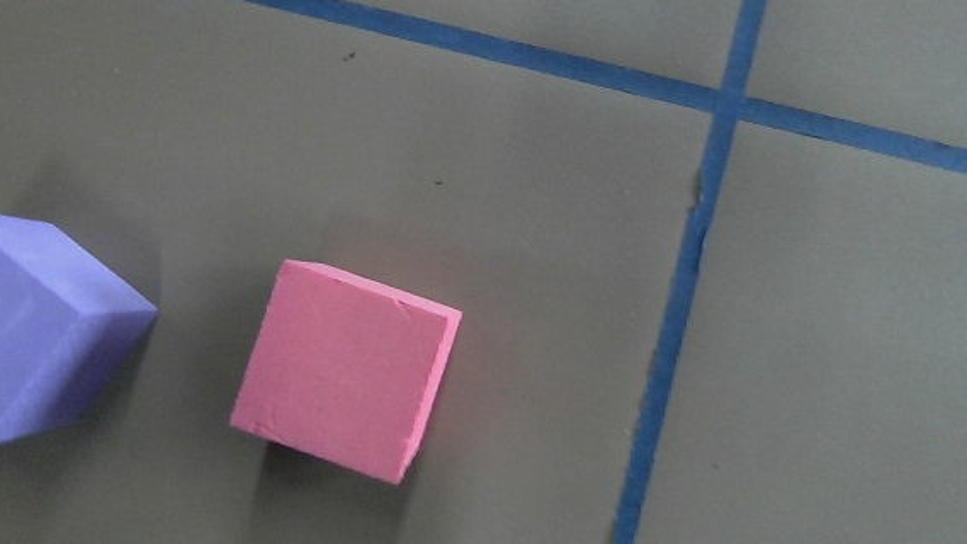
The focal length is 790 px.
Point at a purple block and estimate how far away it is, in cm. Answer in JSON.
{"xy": [43, 323], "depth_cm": 24.4}
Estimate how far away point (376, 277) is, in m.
0.298
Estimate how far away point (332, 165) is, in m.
0.300
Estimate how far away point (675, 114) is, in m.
0.296
